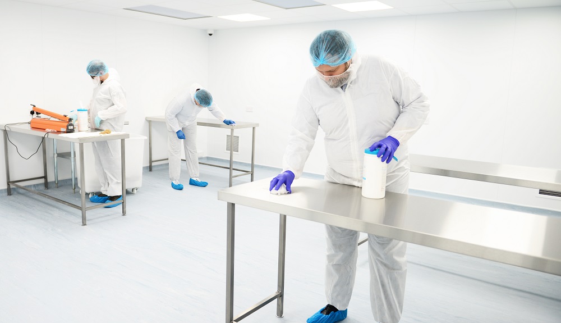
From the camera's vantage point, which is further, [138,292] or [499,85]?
[499,85]

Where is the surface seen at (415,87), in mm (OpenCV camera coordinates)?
(621, -337, 1854)

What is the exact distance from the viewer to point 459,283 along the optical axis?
8.73 feet

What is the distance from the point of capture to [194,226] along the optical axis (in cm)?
356

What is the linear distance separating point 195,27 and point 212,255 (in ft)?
13.9

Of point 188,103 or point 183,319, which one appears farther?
point 188,103

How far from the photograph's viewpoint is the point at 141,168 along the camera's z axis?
14.7 ft

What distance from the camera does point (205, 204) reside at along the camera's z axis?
13.9ft

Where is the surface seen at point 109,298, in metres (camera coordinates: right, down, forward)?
(-0.98, 0.79, 2.32)

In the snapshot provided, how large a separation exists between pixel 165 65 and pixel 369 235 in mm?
4798

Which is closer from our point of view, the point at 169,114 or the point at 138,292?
the point at 138,292

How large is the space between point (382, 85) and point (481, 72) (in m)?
3.19

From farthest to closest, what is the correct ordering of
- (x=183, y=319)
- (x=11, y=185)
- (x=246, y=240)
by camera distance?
(x=11, y=185)
(x=246, y=240)
(x=183, y=319)

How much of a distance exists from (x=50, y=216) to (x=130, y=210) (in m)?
0.68

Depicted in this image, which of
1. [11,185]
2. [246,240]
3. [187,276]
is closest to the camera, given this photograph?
[187,276]

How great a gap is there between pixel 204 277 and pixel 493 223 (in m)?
1.81

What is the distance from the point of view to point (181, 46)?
6031mm

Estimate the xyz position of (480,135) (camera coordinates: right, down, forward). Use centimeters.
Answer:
(224, -30, 453)

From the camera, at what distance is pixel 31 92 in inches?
172

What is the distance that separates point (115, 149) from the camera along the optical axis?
4.04m

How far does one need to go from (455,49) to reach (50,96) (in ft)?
15.0

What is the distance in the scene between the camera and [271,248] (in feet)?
10.2

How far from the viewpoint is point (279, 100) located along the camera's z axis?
19.3ft
